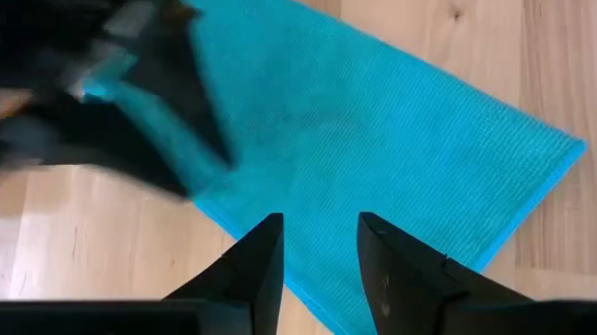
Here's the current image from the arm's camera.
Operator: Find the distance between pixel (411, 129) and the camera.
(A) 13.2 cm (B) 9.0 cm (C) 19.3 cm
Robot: C
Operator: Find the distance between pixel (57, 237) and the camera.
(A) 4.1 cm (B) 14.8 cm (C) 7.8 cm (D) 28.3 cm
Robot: D
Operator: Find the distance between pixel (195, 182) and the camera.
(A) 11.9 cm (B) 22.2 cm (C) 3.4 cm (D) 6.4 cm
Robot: B
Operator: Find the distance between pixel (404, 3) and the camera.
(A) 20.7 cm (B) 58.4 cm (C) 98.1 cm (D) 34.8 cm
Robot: A
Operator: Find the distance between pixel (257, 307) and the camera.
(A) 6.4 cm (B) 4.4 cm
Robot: A
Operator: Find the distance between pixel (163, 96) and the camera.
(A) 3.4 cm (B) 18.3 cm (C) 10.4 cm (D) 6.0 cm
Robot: B
